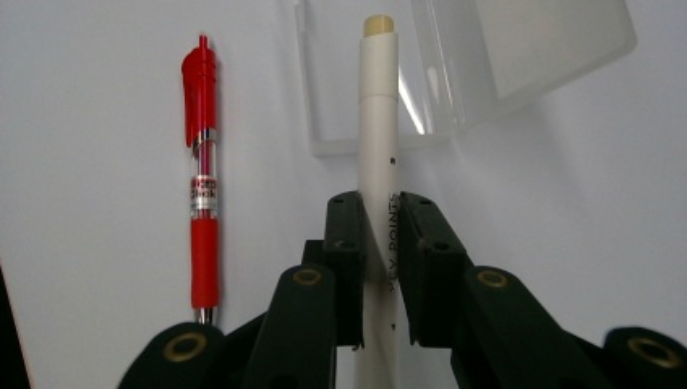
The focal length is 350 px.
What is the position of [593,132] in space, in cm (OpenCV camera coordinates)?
(14.1, -3.5, 19.7)

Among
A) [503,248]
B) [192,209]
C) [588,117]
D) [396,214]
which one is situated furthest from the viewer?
[588,117]

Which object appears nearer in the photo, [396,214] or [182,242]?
[396,214]

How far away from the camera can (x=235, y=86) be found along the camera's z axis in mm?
180

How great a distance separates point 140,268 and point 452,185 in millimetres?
154

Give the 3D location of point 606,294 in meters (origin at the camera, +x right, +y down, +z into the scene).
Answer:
(0.134, 0.051, 0.177)

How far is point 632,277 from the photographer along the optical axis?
18.1 centimetres

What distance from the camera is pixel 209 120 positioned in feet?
0.545

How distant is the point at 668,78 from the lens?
0.210 meters

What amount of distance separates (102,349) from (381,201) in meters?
0.142

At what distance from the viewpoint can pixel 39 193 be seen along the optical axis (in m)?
0.159

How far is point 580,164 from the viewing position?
0.192 metres

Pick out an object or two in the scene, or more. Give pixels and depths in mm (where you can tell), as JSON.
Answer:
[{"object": "white pen", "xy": [379, 122], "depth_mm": 89}, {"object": "open clear plastic case", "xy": [454, 64]}, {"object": "red pen", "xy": [203, 179], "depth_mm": 158}]

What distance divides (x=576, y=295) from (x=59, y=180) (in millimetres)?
255

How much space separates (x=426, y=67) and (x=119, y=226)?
0.174 metres

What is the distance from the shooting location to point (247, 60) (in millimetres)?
184

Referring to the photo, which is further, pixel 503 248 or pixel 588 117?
pixel 588 117

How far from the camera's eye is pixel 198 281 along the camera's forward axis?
15.0 cm
